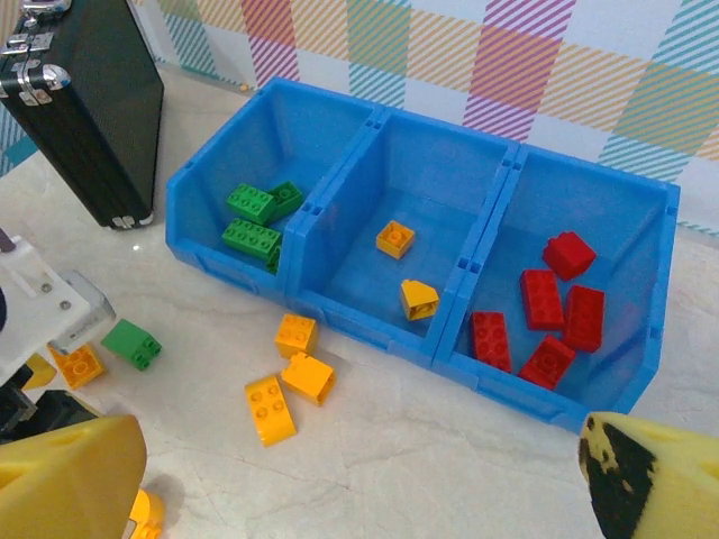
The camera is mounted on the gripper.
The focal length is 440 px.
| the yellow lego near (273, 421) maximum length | 2 inches |
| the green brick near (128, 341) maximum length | 2 inches |
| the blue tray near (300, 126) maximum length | 18 inches |
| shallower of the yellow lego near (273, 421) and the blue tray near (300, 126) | The yellow lego |
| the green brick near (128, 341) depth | 17 inches |
